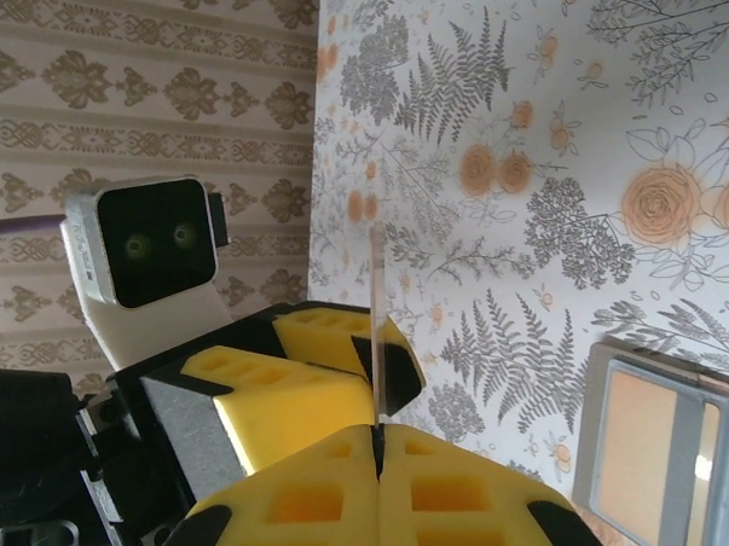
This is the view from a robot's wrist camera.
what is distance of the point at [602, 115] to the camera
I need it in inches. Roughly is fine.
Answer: roughly 10 in
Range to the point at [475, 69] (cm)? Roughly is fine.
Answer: roughly 36 cm
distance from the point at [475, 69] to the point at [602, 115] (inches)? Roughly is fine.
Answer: roughly 5 in
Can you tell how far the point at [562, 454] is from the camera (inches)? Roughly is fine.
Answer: roughly 12 in
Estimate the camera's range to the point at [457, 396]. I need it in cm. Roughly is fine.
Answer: roughly 40 cm
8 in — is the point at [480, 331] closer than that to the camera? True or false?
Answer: false
